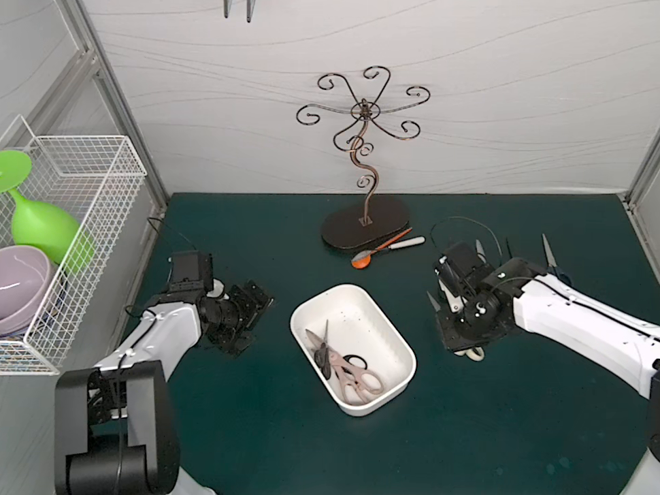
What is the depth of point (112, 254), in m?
0.725
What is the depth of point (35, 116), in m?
0.806
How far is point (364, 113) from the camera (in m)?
0.944
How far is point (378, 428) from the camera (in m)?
0.887
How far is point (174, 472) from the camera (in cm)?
49.0
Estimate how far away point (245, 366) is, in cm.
88.7
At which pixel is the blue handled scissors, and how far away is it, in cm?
(551, 260), 111.5 cm
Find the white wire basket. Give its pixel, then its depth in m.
(7, 275), 0.624 m
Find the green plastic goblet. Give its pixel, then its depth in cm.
(53, 229), 64.2 cm
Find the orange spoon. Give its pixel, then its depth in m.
(360, 260), 1.113 m
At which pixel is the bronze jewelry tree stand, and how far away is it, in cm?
(372, 223), 116.5 cm
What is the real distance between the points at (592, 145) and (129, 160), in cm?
97.2
